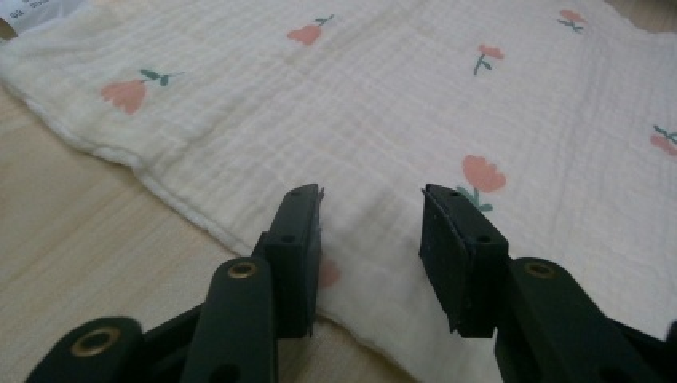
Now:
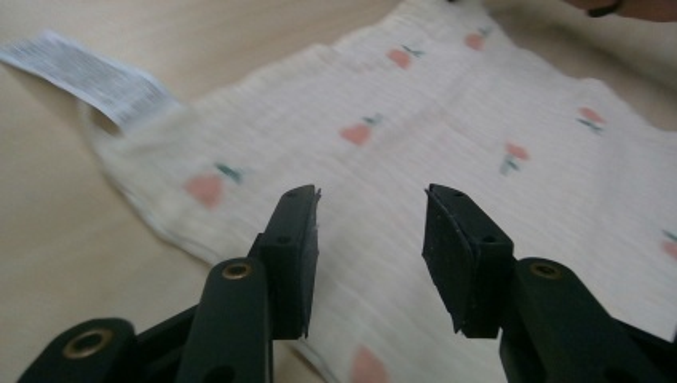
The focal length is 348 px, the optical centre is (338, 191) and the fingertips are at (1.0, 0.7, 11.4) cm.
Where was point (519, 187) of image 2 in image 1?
[493, 85]
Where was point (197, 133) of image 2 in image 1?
[116, 37]
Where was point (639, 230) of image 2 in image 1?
[627, 125]
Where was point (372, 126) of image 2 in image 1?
[325, 27]
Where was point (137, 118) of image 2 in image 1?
[37, 17]
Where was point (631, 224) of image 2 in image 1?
[618, 119]
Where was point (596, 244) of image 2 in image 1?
[579, 139]
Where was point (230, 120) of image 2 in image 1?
[157, 24]
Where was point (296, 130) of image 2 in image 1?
[235, 33]
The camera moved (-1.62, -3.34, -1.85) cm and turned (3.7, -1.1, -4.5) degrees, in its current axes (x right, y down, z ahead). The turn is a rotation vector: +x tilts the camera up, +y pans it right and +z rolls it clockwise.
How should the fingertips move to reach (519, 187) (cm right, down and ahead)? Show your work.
Match in image 1: (493, 85)
Lens distortion: small
Corrected for the turn = (493, 85) rotated by (-3.7, 1.1, 4.5) degrees = (505, 121)
Disparity in y = 121 - 187 = -66 px
Pixels from centre = 121 - 191 = -70 px
Depth = (focal length · move down - pixels from centre · move ahead) / disparity = (348 · (-3.34) - (-70) · (-1.85)) / (-66) = (-1162.32 - 129.5) / (-66) = -1291.82 / (-66) = 19.6 cm
Right of the camera = (x - centre x) · depth / focal length = (519 - 338) · 19.6 / 348 = 10.2 cm
Down from the camera = (y - centre y) · depth / focal length = (187 - 191) · 19.6 / 348 = -0.2 cm
Offset = (right, down, depth) - fingertips = (10.2, -0.2, 19.6) - (1.0, 0.7, 11.4) = (9.2, -0.9, 8.2) cm
Would the fingertips close on that exact spot? no
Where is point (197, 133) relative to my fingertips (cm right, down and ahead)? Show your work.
Match in image 1: (116, 37)
Lens distortion: small
Corrected for the turn = (116, 37) rotated by (-3.7, 1.1, 4.5) degrees = (142, 49)
Disparity in y = 49 - 133 = -84 px
Pixels from centre = 49 - 191 = -142 px
Depth = (focal length · move down - pixels from centre · move ahead) / disparity = (348 · (-3.34) - (-142) · (-1.85)) / (-84) = (-1162.32 - 262.7) / (-84) = -1425.02 / (-84) = 17.0 cm
Right of the camera = (x - centre x) · depth / focal length = (197 - 338) · 17.0 / 348 = -6.9 cm
Down from the camera = (y - centre y) · depth / focal length = (133 - 191) · 17.0 / 348 = -2.8 cm
Offset = (right, down, depth) - fingertips = (-6.9, -2.8, 17.0) - (1.0, 0.7, 11.4) = (-7.9, -3.5, 5.6) cm
Would the fingertips close on that exact spot? no
